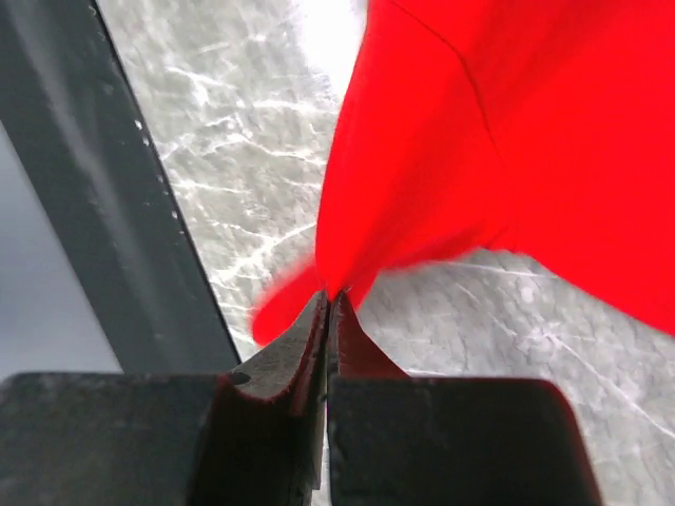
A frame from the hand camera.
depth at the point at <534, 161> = 20.8 cm
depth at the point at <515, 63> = 19.8 cm
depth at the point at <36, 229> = 33.1 cm
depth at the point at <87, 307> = 34.1 cm
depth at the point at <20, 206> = 32.8 cm
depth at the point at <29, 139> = 30.3 cm
